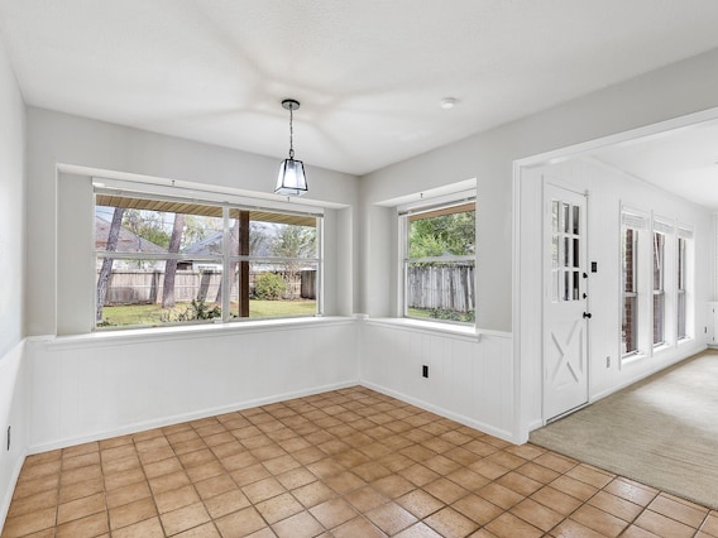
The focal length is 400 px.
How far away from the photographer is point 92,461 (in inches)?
111

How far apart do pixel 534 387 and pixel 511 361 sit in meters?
0.38

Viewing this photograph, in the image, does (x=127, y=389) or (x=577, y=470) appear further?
(x=127, y=389)

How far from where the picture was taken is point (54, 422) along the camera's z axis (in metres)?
3.01

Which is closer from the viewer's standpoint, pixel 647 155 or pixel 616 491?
pixel 616 491

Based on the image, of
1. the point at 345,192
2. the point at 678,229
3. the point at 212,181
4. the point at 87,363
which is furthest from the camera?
the point at 678,229

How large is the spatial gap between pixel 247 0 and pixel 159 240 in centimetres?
262

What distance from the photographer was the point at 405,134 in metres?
3.56

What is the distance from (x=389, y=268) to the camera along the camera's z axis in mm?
4979

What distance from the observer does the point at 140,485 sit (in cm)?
251

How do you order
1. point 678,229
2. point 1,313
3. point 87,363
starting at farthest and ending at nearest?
point 678,229, point 87,363, point 1,313

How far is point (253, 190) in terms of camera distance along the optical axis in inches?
159

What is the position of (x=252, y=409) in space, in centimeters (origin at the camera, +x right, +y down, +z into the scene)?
(-105, 138, 392)

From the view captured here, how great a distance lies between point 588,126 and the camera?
278cm

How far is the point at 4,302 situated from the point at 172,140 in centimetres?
194

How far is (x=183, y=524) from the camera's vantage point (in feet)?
6.99

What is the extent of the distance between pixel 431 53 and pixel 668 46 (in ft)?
4.12

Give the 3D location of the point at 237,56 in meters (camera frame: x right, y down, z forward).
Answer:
(-0.69, -1.21, 2.28)

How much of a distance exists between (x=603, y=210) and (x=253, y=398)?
4.13 meters

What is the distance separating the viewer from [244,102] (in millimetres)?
2892

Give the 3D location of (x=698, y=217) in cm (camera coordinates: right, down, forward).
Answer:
(560, -84, 681)

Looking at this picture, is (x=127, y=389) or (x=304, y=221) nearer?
(x=127, y=389)

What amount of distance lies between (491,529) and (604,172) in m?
3.82
